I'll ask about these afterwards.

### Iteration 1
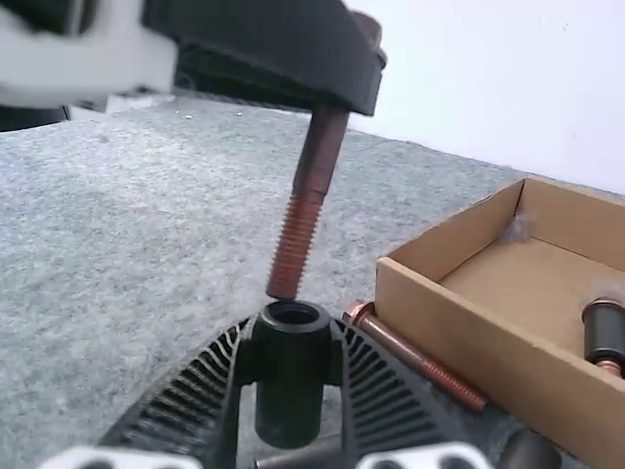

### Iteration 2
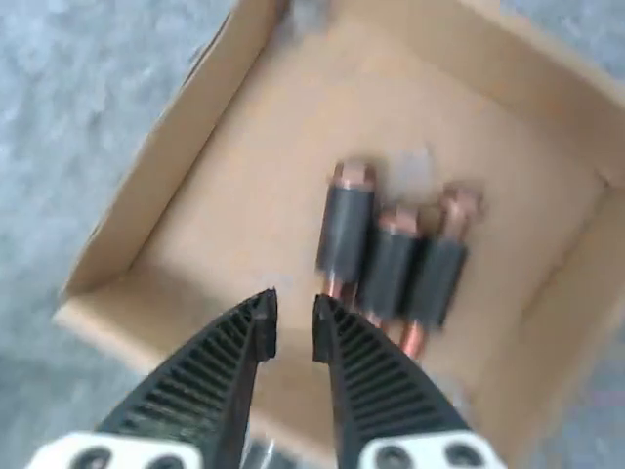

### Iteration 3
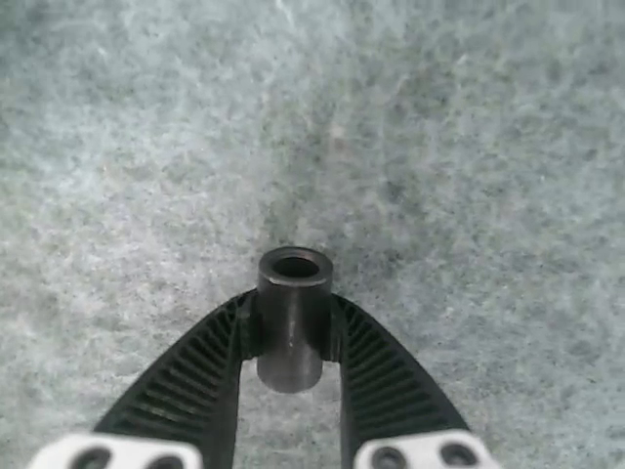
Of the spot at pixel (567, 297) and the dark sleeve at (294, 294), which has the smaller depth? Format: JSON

{"value": "dark sleeve at (294, 294)"}

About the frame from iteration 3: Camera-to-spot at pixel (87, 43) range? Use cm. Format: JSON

{"value_cm": 11.7}

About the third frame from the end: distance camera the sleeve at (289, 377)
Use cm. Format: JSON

{"value_cm": 11.5}

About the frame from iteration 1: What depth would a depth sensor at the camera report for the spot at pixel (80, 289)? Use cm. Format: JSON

{"value_cm": 25.0}

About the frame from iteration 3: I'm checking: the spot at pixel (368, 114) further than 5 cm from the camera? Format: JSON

{"value": true}

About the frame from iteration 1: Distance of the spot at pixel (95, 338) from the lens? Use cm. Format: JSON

{"value_cm": 21.5}

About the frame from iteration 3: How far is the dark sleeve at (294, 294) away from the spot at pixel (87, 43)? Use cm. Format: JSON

{"value_cm": 8.6}

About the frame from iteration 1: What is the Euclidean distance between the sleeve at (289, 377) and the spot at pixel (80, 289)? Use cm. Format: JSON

{"value_cm": 18.6}

